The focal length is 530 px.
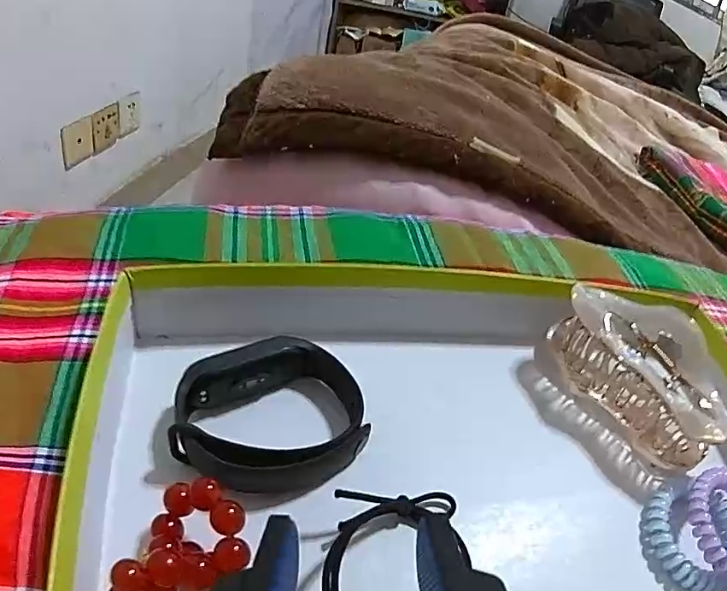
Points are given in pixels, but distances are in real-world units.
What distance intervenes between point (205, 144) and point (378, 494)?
1.44 metres

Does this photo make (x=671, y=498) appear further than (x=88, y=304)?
No

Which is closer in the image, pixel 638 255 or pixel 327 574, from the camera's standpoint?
pixel 327 574

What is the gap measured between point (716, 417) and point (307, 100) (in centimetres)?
35.2

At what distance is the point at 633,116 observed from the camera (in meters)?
0.88

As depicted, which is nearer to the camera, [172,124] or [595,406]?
[595,406]

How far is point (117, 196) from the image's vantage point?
1.11 m

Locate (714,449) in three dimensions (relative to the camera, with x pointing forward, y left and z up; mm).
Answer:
(205, -171, -66)

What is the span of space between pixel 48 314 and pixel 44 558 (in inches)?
4.57

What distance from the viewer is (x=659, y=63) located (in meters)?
1.80

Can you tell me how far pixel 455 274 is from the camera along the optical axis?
0.706ft

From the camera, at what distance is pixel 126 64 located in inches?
38.91

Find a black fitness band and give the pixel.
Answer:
(269, 414)

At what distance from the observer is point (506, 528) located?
0.16 metres

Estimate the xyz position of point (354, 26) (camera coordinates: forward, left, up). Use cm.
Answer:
(208.0, 3.1, 118.2)

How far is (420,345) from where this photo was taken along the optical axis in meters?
0.22

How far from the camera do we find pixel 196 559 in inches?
4.50

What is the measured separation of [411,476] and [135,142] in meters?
1.18

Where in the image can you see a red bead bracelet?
(179, 559)
